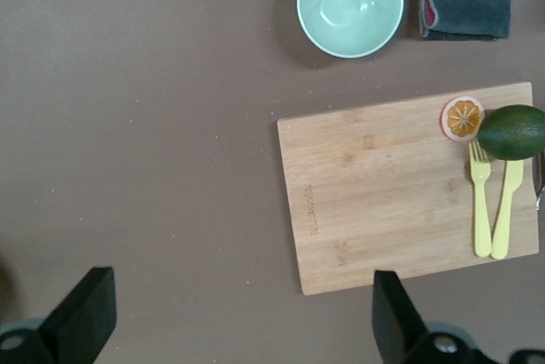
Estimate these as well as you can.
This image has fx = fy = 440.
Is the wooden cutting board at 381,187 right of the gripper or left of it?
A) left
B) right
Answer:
B) right
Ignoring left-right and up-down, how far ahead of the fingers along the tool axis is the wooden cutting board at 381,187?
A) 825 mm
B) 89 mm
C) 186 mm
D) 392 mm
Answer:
D) 392 mm
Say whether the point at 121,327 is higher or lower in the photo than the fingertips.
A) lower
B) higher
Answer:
A) lower
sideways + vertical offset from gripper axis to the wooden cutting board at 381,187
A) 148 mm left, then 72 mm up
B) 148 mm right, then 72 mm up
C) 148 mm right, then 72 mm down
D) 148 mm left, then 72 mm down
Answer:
C) 148 mm right, then 72 mm down
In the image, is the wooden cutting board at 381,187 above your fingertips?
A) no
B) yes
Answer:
B) yes
